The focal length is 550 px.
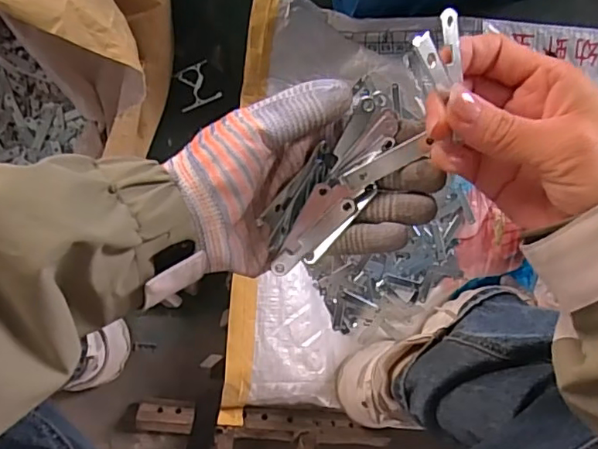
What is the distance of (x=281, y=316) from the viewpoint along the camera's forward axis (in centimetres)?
64.1

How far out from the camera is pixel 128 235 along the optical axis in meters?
0.227

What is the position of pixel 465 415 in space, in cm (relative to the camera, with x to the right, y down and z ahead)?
(14.8, 17.0, 48.4)

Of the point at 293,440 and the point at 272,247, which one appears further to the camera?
the point at 293,440

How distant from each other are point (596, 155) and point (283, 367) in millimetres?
488

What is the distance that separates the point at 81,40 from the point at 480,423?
48.1 cm

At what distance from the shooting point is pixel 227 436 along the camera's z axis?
63.1 centimetres

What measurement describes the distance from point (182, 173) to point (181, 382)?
1.563 feet

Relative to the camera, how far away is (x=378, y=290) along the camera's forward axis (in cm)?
68.6

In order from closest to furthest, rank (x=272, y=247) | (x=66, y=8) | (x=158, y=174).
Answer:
(x=158, y=174), (x=272, y=247), (x=66, y=8)

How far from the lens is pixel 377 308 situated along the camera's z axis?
68.5 centimetres

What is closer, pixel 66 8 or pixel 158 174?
pixel 158 174

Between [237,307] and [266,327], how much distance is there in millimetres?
41

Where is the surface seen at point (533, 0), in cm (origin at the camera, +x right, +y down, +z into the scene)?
(31.8, -30.4, 73.6)

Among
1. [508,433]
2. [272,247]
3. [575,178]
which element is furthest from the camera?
[508,433]

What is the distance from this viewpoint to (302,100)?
26.0 centimetres

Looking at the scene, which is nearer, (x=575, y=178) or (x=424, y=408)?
(x=575, y=178)

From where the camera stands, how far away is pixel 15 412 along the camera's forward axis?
0.214 metres

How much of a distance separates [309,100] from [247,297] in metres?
0.397

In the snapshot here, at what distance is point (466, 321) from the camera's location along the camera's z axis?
1.796 ft

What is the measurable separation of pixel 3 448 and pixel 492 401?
35.9 centimetres

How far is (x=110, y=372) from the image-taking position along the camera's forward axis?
0.624m

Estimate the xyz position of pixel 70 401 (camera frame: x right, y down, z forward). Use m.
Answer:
(-0.260, 0.201, 0.633)
